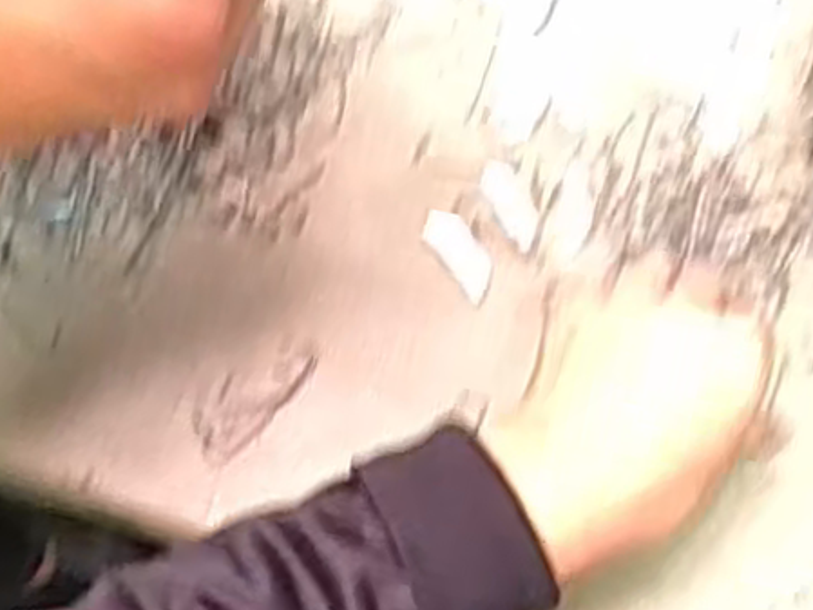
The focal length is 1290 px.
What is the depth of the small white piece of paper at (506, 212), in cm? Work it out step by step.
Edge pixels: (491, 160), (532, 250)
Physical size ≈ 4.0 cm
Apparent size = √((532 − 491)² + (250 − 160)²) = 99 px
Depth = focal length × physical size / apparent size = 1290 × 4.0 / 99 = 52.1 cm
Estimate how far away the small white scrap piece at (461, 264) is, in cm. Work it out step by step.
Edge pixels: (428, 212), (488, 292)
Physical size ≈ 4.0 cm
Apparent size = √((488 − 428)² + (292 − 212)²) = 100 px
Depth = focal length × physical size / apparent size = 1290 × 4.0 / 100 = 51.6 cm
